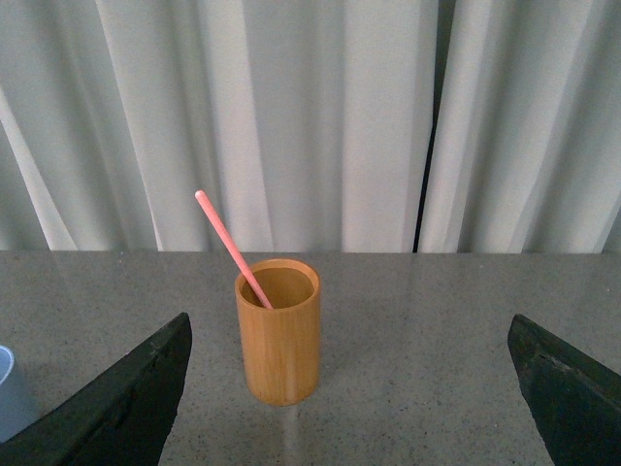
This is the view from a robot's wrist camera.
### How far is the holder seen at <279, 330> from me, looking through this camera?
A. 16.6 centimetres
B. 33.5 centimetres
B. 33.5 centimetres

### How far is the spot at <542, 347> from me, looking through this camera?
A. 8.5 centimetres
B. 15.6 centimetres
A. 8.5 centimetres

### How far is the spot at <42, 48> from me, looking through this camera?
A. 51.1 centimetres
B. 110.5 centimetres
A. 51.1 centimetres

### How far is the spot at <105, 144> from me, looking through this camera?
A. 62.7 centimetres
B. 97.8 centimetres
A. 62.7 centimetres

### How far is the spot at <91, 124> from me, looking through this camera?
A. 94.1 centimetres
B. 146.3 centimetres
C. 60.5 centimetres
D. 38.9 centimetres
C. 60.5 centimetres

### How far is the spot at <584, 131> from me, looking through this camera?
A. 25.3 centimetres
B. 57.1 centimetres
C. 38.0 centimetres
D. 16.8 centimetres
B. 57.1 centimetres

